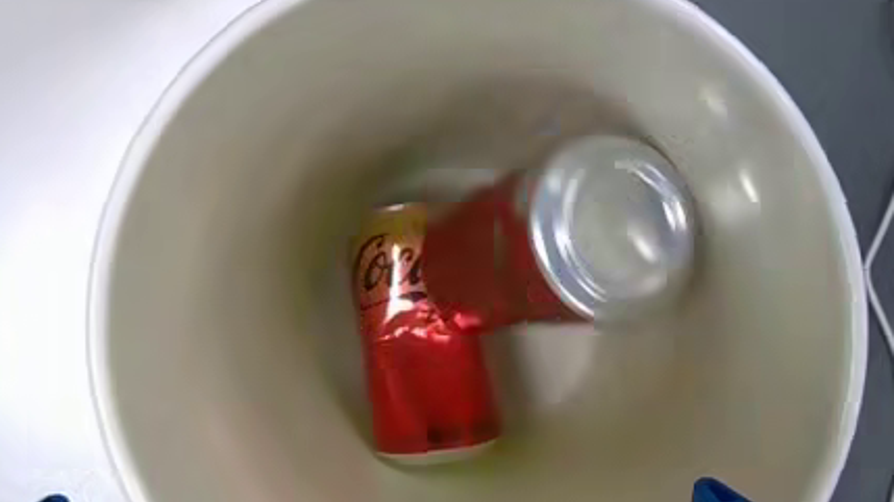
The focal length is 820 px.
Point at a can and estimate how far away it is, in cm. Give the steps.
Location: (426, 386)
Endpoints: (403, 205), (441, 459)
Size in the image = sqrt((441 - 403)^2 + (459 - 205)^2) = 257 px
True size: about 12.0 cm
Distance from the camera = focal length * true size / size in the image = 820 * 12.0 / 257 = 38.3 cm
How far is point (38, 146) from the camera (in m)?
0.486
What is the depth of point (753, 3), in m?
1.222
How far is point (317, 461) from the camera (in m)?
0.342
